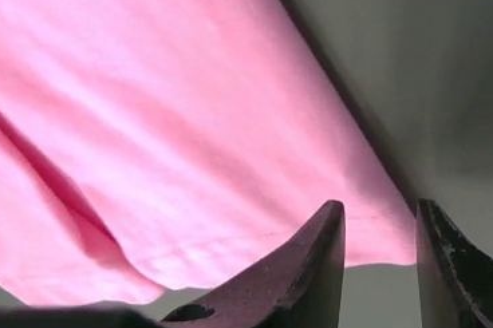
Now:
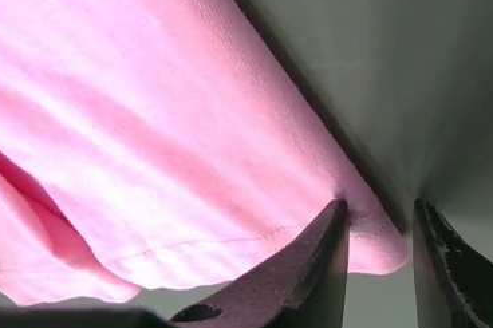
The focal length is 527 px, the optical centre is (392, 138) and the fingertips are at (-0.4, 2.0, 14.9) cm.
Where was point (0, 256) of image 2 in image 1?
[25, 261]
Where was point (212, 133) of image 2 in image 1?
[253, 132]
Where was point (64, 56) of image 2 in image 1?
[121, 62]
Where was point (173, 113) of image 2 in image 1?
[218, 114]
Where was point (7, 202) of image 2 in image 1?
[45, 204]
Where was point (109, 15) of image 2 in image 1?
[169, 23]
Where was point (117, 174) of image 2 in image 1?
[155, 174]
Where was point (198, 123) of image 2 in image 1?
[240, 123]
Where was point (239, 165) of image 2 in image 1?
[275, 162]
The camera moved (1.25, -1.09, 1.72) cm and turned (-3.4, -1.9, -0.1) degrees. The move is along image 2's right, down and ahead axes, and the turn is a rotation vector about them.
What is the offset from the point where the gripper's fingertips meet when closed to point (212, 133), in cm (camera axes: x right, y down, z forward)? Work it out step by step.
Match in image 1: (253, 132)
Lens distortion: small
With the camera's turn undone = (253, 132) rotated by (3.4, 1.9, 0.1) degrees = (271, 101)
Parallax in x = 271 - 212 = 59 px
Pixels from centre = 271 - 392 = -121 px
Depth = (focal length * move right - pixels from centre * move ahead) / parallax = (527 * 1.25 - (-121) * 1.72) / 59 = (658.75 - (-208.12)) / 59 = 866.87 / 59 = 14.7 cm
Right of the camera = (x - centre x) * depth / focal length = (212 - 392) * 14.7 / 527 = -5.0 cm
Down from the camera = (y - centre y) * depth / focal length = (133 - 138) * 14.7 / 527 = -0.1 cm
Offset = (right, down, depth) - fingertips = (-5.0, -0.1, 14.7) - (-0.4, 2.0, 14.9) = (-4.6, -2.1, -0.2) cm
Between the fingers? no
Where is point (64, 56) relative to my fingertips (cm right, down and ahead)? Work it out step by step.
Match in image 1: (121, 62)
Lens distortion: small
With the camera's turn undone = (121, 62) rotated by (3.4, 1.9, 0.1) degrees = (140, 31)
Parallax in x = 140 - 64 = 76 px
Pixels from centre = 140 - 392 = -252 px
Depth = (focal length * move right - pixels from centre * move ahead) / parallax = (527 * 1.25 - (-252) * 1.72) / 76 = (658.75 - (-433.44)) / 76 = 1092.19 / 76 = 14.4 cm
Right of the camera = (x - centre x) * depth / focal length = (64 - 392) * 14.4 / 527 = -9.0 cm
Down from the camera = (y - centre y) * depth / focal length = (56 - 138) * 14.4 / 527 = -2.2 cm
Offset = (right, down, depth) - fingertips = (-9.0, -2.2, 14.4) - (-0.4, 2.0, 14.9) = (-8.6, -4.2, -0.5) cm
Between the fingers? no
